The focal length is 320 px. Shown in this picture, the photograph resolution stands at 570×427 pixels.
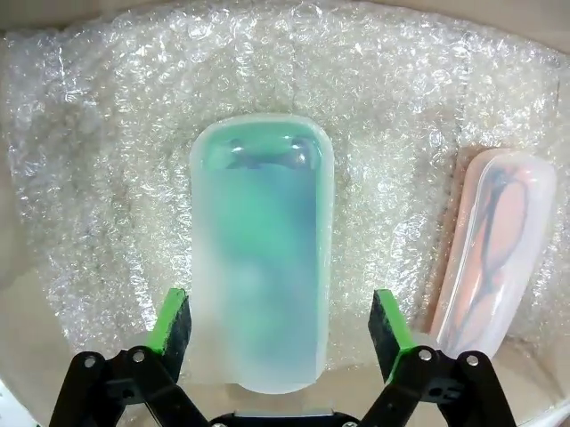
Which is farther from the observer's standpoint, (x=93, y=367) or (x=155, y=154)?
(x=155, y=154)

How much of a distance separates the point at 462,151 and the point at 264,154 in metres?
0.117

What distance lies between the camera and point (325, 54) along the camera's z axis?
135 millimetres

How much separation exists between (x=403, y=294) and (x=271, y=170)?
0.134 metres

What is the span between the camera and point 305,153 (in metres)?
0.123

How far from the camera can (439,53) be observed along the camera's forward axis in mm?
135

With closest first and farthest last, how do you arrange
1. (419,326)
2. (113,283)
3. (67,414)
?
(67,414) → (113,283) → (419,326)

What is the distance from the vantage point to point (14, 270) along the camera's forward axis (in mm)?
105

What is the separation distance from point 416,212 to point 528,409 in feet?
0.623

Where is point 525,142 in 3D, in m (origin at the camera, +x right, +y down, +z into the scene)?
(0.151, -0.049, 0.160)

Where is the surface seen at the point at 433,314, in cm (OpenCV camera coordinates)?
(10.8, 6.9, 21.1)

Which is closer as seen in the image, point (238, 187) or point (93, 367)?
point (93, 367)

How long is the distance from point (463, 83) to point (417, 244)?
0.099m

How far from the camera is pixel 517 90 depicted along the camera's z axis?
0.474ft

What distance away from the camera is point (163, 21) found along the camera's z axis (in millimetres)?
115

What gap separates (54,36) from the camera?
101mm

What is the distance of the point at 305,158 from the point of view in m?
0.123

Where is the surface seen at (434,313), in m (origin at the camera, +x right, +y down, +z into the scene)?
(0.108, 0.069, 0.211)

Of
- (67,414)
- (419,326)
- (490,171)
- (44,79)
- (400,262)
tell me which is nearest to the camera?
(67,414)

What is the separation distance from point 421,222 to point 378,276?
42 millimetres

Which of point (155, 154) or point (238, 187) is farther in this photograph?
point (155, 154)

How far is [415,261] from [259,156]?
12.6 cm

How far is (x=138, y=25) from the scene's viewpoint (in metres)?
0.113
